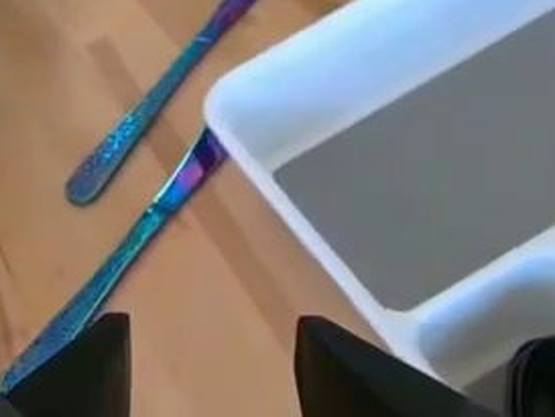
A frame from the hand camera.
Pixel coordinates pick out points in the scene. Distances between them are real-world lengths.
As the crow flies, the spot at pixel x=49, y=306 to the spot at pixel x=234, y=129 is 10.9 cm.
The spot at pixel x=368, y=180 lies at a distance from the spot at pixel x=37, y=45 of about 22.5 cm.
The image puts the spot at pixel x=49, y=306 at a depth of 27.3 cm.
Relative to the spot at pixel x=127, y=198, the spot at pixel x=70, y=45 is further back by 7.7 cm.
